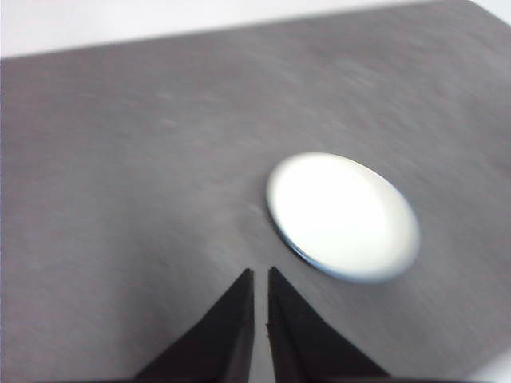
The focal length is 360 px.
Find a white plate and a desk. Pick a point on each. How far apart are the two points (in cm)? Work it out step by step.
White plate: pixel (342, 213), depth ≈ 53.8 cm
Desk: pixel (120, 175), depth ≈ 55.5 cm
Difference across the image ≈ 33.9 cm
Depth difference = 55.5 − 53.8 = 1.7 cm
Straight-line distance = √(difference across the image² + depth difference²) = √(33.9² + 1.7²) = 33.9 cm
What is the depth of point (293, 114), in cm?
68.2
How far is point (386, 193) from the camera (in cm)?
56.4
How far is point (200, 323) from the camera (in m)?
0.086
